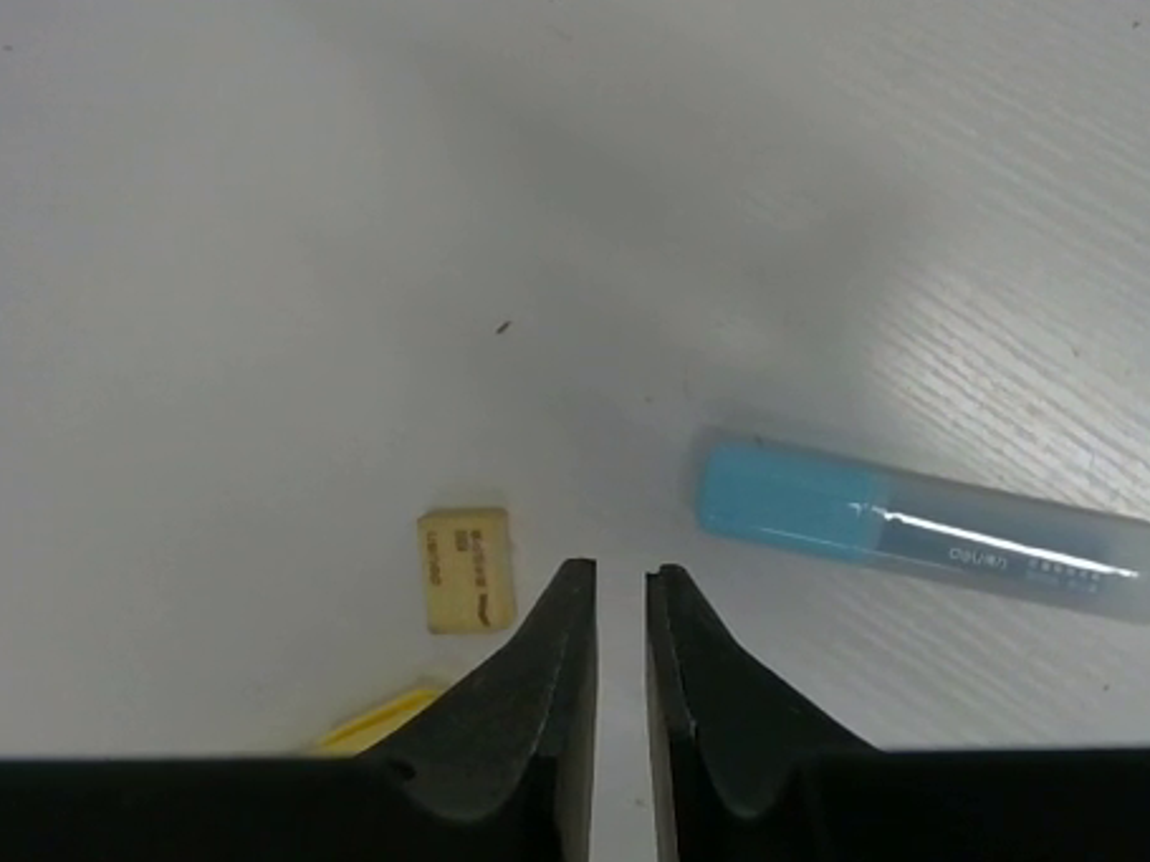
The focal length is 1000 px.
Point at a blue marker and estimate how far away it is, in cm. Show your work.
Location: (797, 501)
Opposite edges: (934, 577), (953, 483)
Apparent size = √((953 − 934)² + (577 − 483)²) = 96 px
True size ≈ 2.3 cm
Depth = focal length × true size / apparent size = 1000 × 2.3 / 96 = 24.0 cm
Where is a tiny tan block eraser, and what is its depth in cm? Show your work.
Location: (463, 542)
Opposite edges: (461, 509), (472, 629)
Apparent size = √((472 − 461)² + (629 − 509)²) = 121 px
True size ≈ 3.3 cm
Depth = focal length × true size / apparent size = 1000 × 3.3 / 121 = 27.3 cm
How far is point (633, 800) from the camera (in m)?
0.28
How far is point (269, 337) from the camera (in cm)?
27.9
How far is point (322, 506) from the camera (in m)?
0.28
